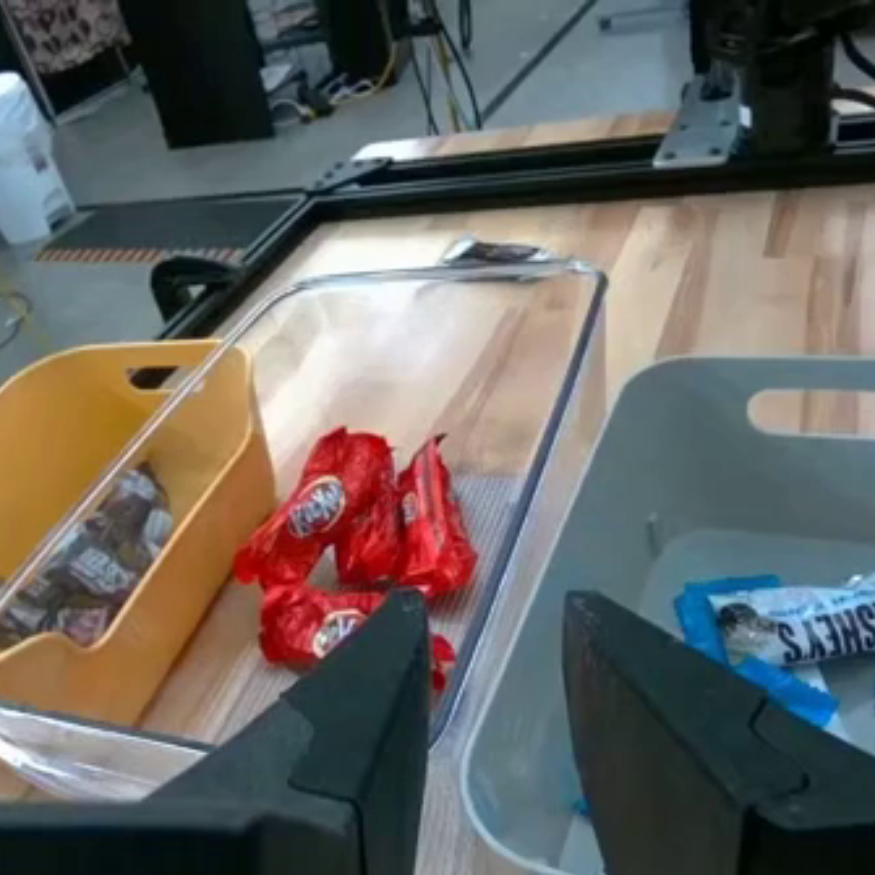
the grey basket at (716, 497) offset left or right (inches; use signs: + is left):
-4.1
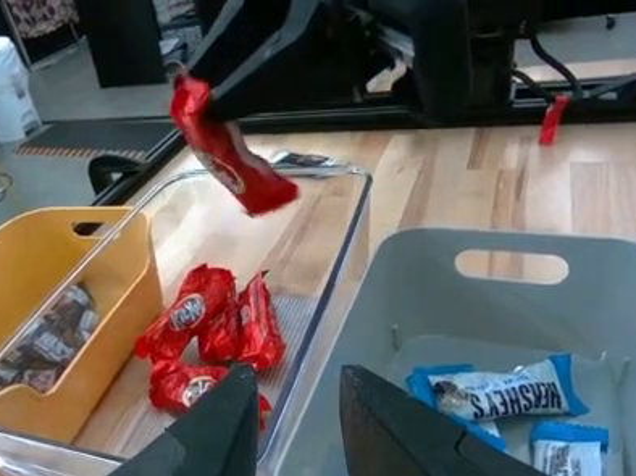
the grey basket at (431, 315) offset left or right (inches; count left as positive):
-4.0
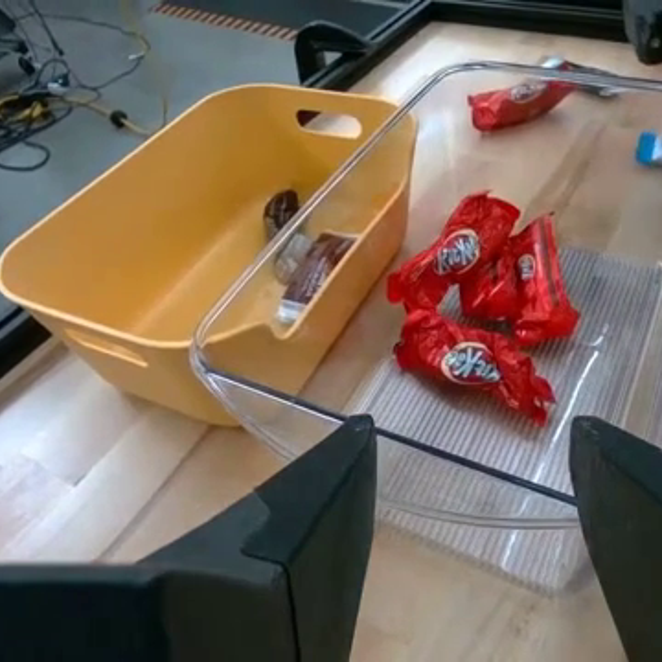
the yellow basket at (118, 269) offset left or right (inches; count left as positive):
7.1
